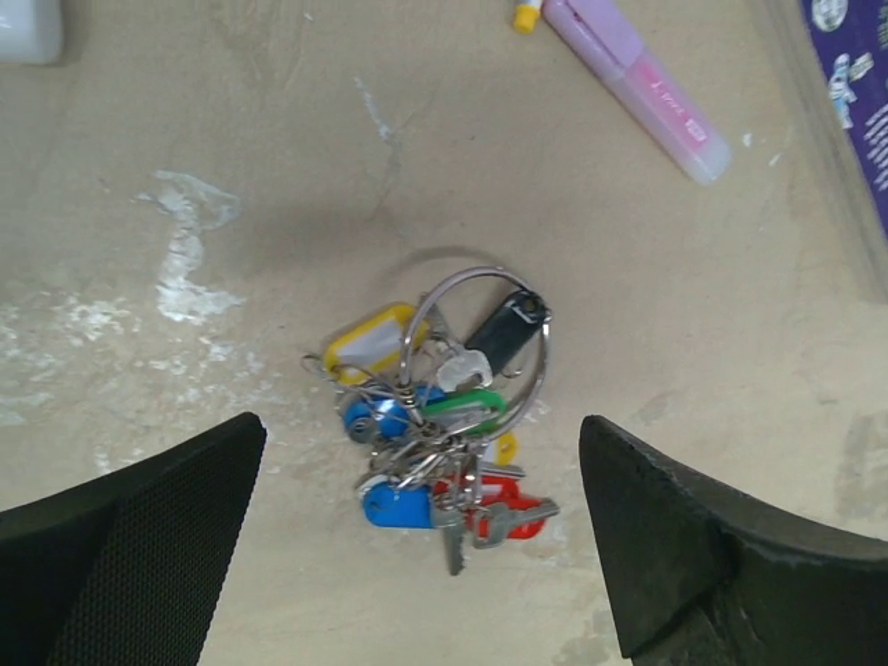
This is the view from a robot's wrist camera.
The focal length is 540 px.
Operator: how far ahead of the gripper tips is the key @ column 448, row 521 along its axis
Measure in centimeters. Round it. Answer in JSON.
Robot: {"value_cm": 3}
